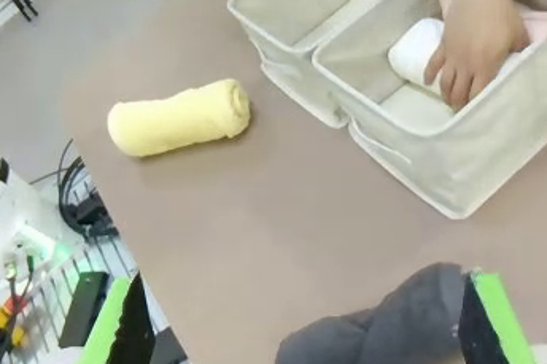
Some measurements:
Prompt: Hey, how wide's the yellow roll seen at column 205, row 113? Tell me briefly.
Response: I'd estimate 0.075 m.

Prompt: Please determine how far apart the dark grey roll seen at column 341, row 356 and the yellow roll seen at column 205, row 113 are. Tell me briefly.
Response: ~0.423 m

